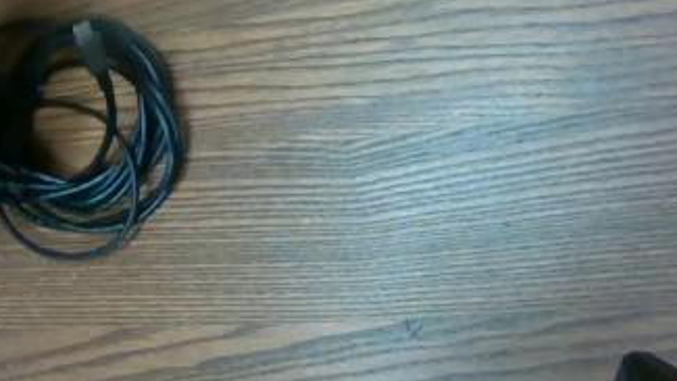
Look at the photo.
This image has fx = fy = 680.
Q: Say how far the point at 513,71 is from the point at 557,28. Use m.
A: 0.029
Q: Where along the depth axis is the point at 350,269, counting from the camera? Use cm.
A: 34.6
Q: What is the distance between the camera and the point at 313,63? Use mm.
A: 355
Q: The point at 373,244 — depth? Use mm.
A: 343
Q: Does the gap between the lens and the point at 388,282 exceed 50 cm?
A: no
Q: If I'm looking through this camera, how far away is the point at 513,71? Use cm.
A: 33.1
